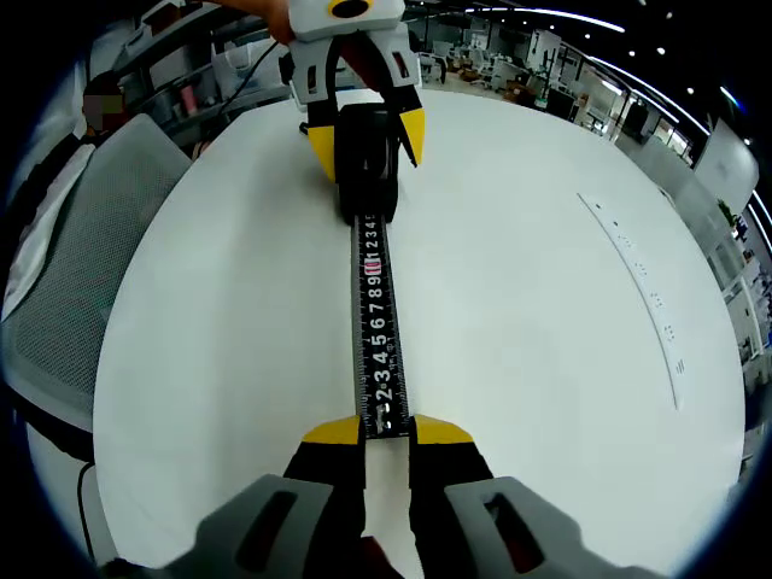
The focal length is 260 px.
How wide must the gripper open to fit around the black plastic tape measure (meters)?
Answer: 0.024 m.
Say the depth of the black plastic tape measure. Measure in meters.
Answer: 0.116 m.
